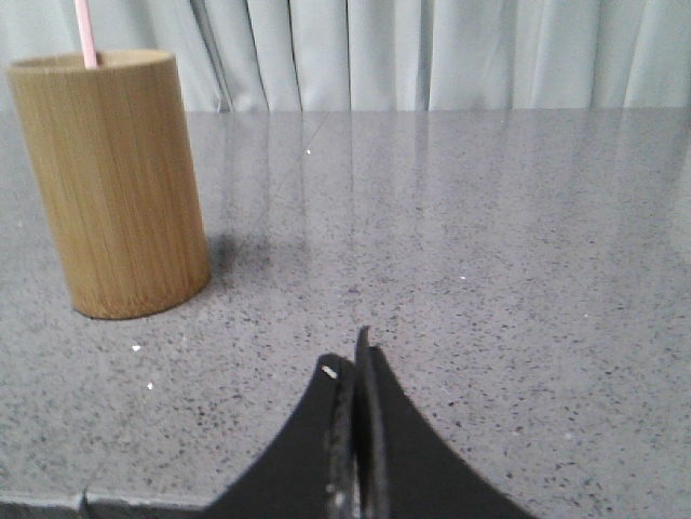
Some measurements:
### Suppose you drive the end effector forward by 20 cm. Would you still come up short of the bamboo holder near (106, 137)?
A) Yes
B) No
B

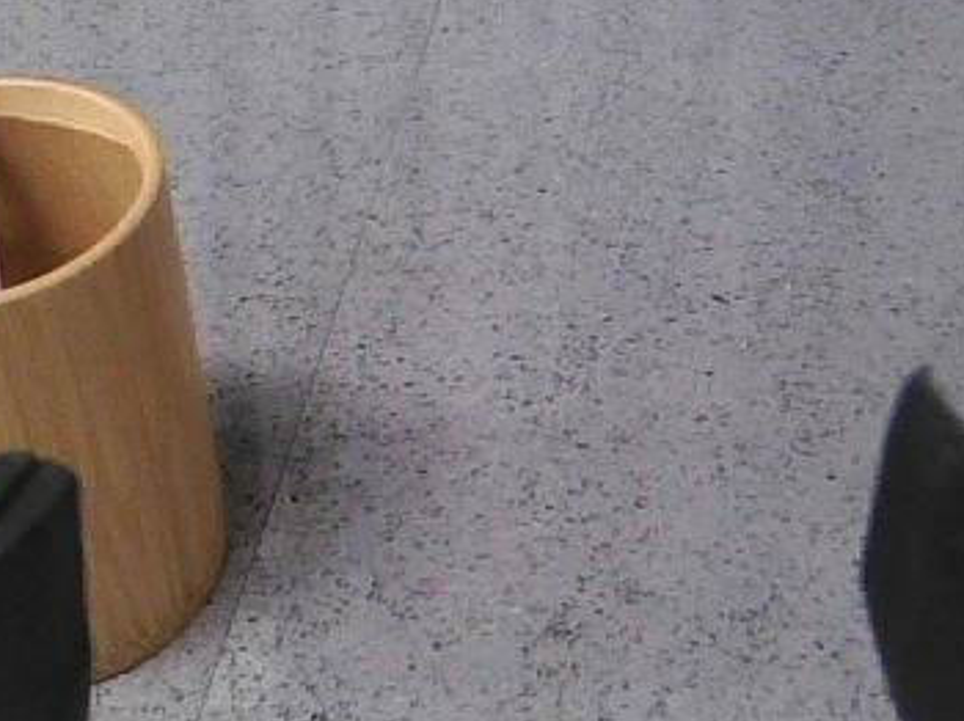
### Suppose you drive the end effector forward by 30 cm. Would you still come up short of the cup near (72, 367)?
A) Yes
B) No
B

